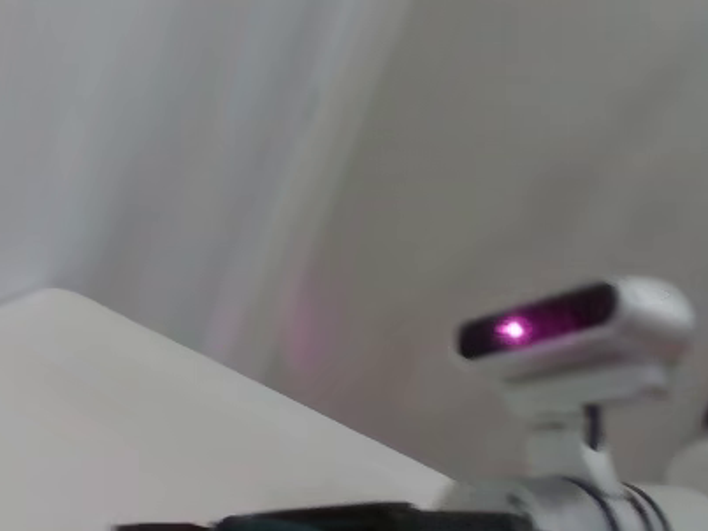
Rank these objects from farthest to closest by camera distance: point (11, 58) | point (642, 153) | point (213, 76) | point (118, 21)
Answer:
point (642, 153) → point (213, 76) → point (118, 21) → point (11, 58)

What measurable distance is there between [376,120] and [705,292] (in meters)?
0.611

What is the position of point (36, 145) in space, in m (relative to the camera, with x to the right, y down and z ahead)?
(-0.212, -0.080, 0.722)

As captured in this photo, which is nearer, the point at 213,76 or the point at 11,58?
the point at 11,58

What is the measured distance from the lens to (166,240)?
41.35 inches

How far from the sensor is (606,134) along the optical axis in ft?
5.659

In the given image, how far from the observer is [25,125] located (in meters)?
0.697

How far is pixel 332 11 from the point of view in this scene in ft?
4.152

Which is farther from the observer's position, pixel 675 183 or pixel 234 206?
pixel 675 183

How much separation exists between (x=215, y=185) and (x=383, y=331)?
2.571ft

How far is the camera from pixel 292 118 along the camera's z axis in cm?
129.6

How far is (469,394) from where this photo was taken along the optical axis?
1878 millimetres

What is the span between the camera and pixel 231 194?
1.187 m

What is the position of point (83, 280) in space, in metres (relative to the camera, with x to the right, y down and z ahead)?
(-0.227, 0.013, 0.902)

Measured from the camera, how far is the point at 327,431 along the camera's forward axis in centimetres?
80.8

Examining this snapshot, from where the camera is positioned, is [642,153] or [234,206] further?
[642,153]

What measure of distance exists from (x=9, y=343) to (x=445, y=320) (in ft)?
3.858

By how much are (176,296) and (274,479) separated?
0.493 metres

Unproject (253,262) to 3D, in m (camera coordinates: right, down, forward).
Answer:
(-0.134, -0.003, 1.431)

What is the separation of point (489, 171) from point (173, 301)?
75.5cm

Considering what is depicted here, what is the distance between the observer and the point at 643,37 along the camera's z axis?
1.678m

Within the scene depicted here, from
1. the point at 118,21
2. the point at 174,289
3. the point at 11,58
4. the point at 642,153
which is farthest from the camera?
the point at 642,153

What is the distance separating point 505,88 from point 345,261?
38.8 cm
